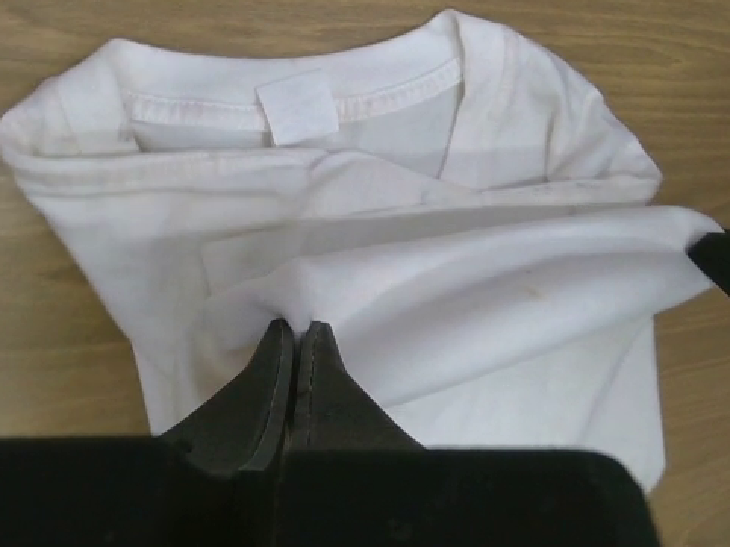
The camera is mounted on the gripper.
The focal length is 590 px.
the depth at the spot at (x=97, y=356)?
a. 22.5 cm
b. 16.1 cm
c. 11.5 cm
a
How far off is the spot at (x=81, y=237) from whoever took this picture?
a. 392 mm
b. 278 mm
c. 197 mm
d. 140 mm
c
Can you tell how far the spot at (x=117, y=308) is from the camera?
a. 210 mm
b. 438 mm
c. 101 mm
a
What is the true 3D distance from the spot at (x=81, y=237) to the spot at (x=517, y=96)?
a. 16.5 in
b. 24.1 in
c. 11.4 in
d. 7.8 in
d
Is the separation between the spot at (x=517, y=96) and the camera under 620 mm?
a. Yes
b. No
a
